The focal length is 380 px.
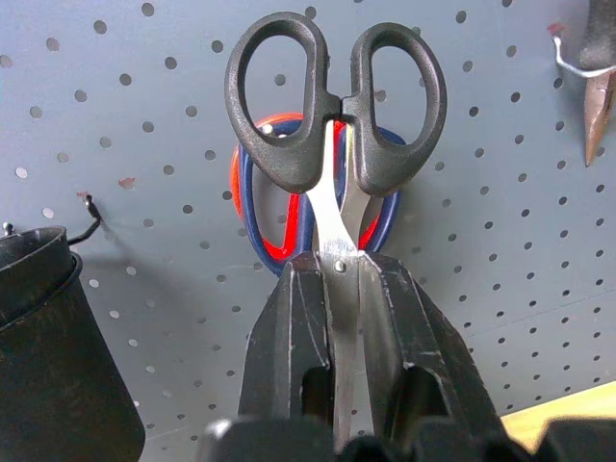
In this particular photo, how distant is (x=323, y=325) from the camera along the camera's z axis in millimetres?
68

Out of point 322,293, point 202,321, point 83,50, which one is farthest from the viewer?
point 202,321

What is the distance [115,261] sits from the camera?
234 mm

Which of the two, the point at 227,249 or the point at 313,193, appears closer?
the point at 313,193

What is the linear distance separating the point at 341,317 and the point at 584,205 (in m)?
0.24

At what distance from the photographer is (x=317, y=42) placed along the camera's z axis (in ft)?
0.34

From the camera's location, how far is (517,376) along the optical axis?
0.32 metres

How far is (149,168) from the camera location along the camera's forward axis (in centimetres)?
21.7

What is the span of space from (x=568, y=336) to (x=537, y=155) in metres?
0.17

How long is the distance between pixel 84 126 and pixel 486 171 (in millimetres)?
239

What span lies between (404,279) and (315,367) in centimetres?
3.4

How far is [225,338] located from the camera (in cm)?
26.6

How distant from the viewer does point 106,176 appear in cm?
21.6

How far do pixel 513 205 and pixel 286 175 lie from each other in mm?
208

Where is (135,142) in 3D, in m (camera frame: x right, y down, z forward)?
(-0.097, -0.051, 0.212)

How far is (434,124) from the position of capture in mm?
107

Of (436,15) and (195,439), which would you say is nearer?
(436,15)

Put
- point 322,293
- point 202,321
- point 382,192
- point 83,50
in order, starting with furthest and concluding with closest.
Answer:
point 202,321 → point 83,50 → point 382,192 → point 322,293

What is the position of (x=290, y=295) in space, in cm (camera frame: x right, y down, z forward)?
(-0.4, 1.3, 7.5)

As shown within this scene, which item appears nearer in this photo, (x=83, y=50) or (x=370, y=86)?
(x=370, y=86)

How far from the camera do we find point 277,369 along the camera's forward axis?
0.06 metres

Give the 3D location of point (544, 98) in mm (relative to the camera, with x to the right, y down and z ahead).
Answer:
(142, -81, 226)

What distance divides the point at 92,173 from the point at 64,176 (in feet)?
0.05
